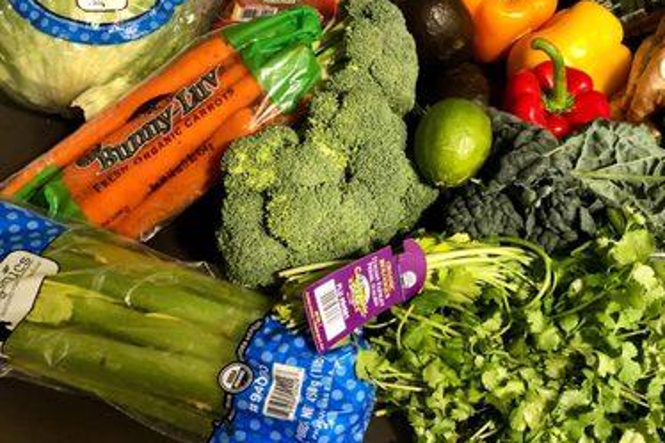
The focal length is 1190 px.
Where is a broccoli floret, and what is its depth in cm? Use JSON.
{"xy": [331, 159], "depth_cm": 93.3}
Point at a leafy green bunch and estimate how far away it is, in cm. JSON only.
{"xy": [632, 184], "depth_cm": 96.0}
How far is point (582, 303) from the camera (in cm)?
87.3
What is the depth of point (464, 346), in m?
0.865
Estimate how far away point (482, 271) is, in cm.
89.8
